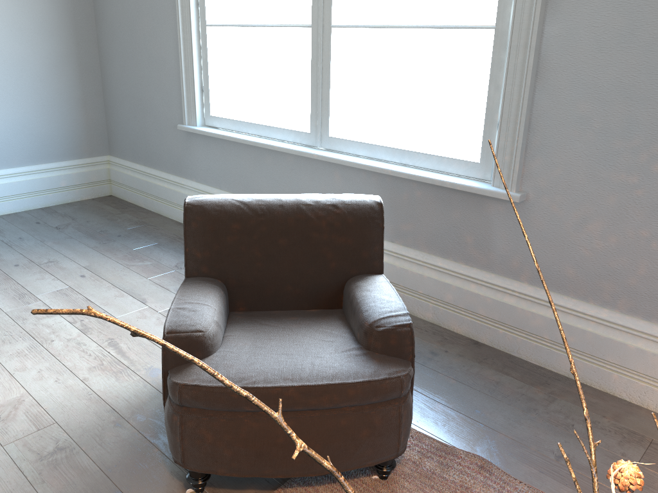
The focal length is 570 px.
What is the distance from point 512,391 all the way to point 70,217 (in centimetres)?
363

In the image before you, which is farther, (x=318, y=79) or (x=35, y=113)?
(x=35, y=113)

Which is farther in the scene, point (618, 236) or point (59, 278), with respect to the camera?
point (59, 278)

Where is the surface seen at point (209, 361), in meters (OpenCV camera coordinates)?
(-0.37, 0.37, 1.76)

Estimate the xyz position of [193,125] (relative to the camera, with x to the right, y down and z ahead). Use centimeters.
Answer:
(-97, -85, 411)

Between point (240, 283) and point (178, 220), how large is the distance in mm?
2434

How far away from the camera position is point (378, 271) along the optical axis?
2.31 metres

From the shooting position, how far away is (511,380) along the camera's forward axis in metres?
2.50

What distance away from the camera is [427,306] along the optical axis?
9.81 feet

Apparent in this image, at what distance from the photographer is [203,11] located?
3814 mm

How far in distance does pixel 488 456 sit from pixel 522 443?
0.53ft

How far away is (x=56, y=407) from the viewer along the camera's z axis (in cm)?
225

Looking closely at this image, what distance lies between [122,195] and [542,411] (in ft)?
13.2

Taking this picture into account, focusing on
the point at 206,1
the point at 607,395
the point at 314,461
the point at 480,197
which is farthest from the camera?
the point at 206,1

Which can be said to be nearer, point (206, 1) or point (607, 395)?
point (607, 395)

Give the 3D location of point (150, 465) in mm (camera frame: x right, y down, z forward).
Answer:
(-614, 766, 1956)

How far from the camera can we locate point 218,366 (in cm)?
174

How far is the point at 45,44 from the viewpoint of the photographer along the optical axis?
14.8 ft

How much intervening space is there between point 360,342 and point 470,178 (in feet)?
3.96

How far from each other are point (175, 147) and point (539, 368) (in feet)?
10.1

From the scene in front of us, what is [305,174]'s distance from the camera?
11.3 ft

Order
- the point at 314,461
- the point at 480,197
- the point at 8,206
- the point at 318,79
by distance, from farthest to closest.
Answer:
1. the point at 8,206
2. the point at 318,79
3. the point at 480,197
4. the point at 314,461

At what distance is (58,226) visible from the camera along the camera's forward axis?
433cm
